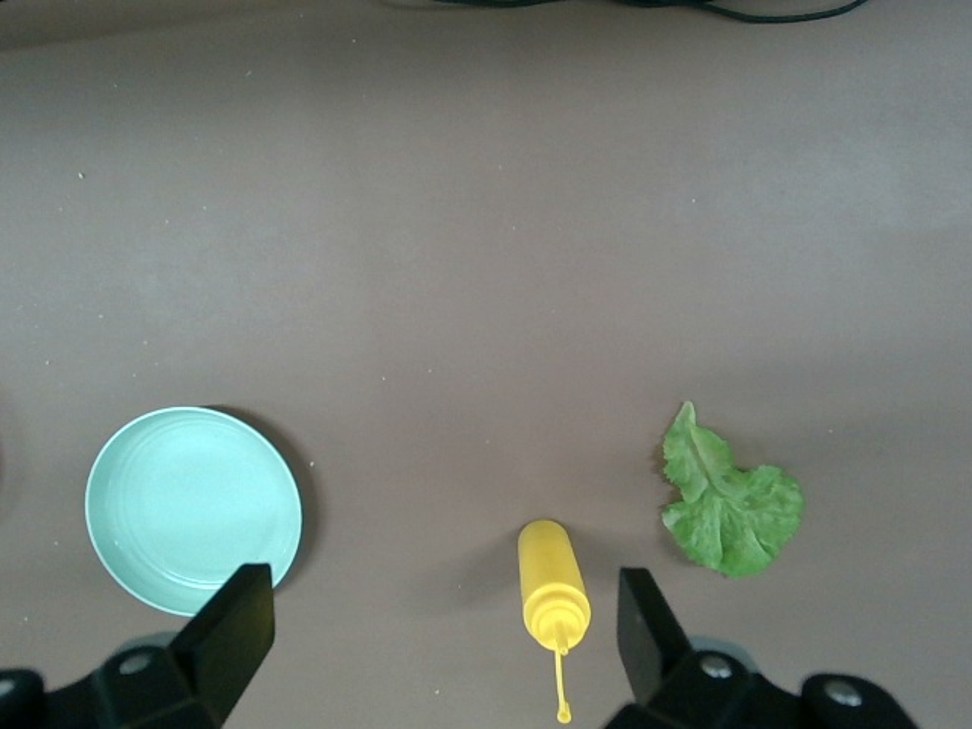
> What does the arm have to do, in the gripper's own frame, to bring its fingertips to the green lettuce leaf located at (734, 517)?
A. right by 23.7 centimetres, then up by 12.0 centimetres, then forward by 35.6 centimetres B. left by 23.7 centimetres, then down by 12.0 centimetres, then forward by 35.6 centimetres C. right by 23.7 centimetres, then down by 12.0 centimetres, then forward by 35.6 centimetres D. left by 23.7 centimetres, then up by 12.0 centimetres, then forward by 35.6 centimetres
C
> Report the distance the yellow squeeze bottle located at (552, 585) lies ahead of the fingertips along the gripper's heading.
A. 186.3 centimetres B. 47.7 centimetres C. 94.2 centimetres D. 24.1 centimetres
D
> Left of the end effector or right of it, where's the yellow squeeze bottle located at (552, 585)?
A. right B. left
A
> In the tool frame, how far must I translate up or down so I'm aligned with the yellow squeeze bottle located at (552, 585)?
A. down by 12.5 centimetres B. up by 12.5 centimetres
A
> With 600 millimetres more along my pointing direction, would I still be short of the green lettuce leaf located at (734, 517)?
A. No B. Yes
A
